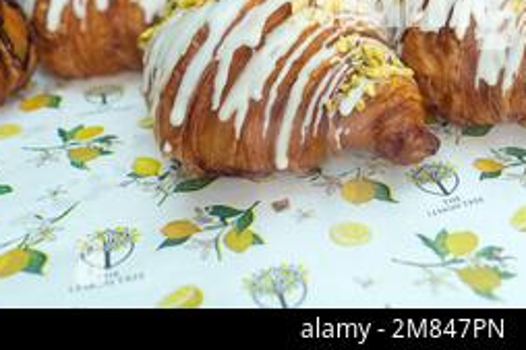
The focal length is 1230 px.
The estimated depth of the baked pastry at [280, 75] from the camera is 492 millimeters.
The distance from the camera to the point at [351, 32] is 512 millimeters.
Along the camera's viewing axis, the point at [483, 230] is 484 millimeters out.
